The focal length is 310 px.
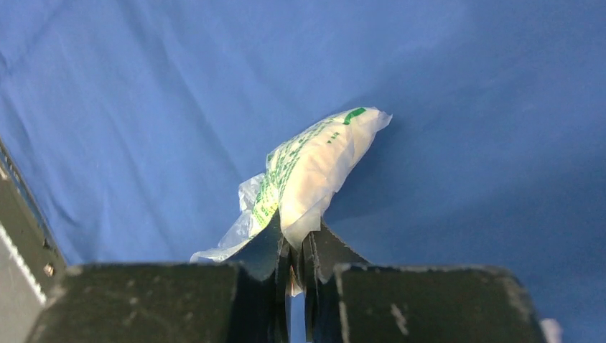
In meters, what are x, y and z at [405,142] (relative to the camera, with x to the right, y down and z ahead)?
(0.053, -0.015, 0.162)

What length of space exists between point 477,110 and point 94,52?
24.3 centimetres

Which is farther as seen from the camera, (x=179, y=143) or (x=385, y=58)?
(x=179, y=143)

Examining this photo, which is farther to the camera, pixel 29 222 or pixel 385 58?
pixel 29 222

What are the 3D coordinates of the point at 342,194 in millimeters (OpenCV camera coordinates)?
(23, 13, 179)

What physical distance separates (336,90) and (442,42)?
5.5 centimetres

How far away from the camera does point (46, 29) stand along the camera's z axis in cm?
22.2

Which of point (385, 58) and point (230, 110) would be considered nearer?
point (385, 58)

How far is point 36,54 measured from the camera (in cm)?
23.0

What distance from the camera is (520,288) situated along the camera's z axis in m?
0.03

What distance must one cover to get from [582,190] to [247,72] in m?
0.18

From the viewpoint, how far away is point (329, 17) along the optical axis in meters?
0.16

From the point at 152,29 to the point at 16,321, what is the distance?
0.35 metres

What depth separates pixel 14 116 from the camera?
0.25 m

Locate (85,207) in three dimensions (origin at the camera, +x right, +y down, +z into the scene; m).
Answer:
(-0.177, 0.029, 0.249)

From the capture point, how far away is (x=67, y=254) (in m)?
0.26

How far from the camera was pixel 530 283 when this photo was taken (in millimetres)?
158

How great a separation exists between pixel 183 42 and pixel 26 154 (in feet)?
0.61

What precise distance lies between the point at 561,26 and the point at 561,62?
15mm

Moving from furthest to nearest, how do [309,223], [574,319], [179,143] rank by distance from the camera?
1. [179,143]
2. [574,319]
3. [309,223]

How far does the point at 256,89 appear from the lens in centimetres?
18.2

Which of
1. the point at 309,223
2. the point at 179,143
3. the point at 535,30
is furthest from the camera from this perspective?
the point at 179,143

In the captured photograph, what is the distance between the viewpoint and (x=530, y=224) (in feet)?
0.50
